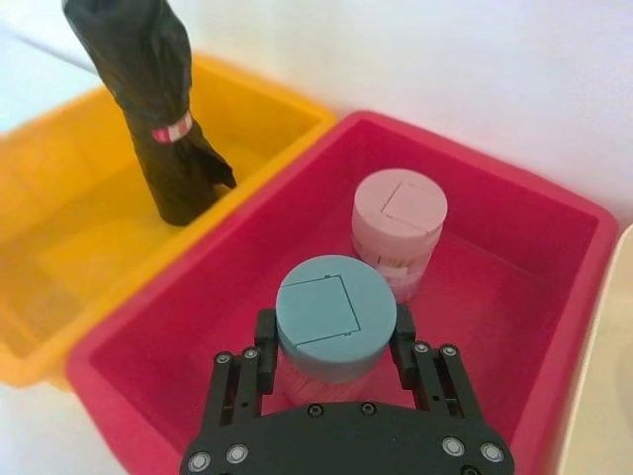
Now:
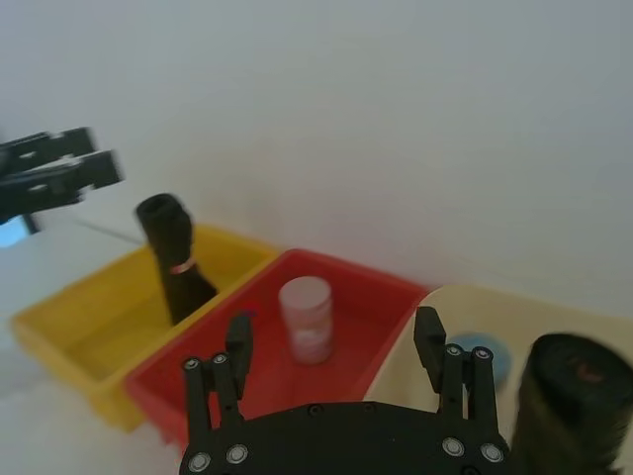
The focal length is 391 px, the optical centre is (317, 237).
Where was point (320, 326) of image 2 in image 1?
[418, 262]
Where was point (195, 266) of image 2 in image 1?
[195, 130]
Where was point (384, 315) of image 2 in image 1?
[506, 238]
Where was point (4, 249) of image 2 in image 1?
out of view
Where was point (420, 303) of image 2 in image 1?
[614, 244]
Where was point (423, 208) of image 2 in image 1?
out of view
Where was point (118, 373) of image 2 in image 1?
[57, 339]
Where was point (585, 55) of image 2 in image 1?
out of view
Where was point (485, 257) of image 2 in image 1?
out of view
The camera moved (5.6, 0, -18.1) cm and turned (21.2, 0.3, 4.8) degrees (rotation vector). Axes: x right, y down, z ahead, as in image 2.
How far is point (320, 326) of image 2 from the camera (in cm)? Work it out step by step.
Match in image 1: (418, 262)
Lens distortion: small
With the camera's turn undone = (418, 262) rotated by (-21.2, -0.3, -4.8) degrees = (434, 408)
Disparity in x = 434 - 320 = 114 px
Pixels from centre = 434 - 317 = 117 px
Depth = (focal length × move right - pixels from centre × move ahead) / disparity = (391 × 5.6 - 117 × (-18.1)) / 114 = (2189.6 - (-2117.7)) / 114 = 4307.3 / 114 = 37.8 cm
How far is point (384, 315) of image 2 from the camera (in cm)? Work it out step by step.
Match in image 1: (506, 238)
Lens distortion: small
With the camera's turn undone = (506, 238) rotated by (-21.2, -0.3, -4.8) degrees = (521, 372)
Disparity in x = 521 - 384 = 137 px
Pixels from centre = 521 - 317 = 204 px
Depth = (focal length × move right - pixels from centre × move ahead) / disparity = (391 × 5.6 - 204 × (-18.1)) / 137 = (2189.6 - (-3692.4)) / 137 = 5882 / 137 = 42.9 cm
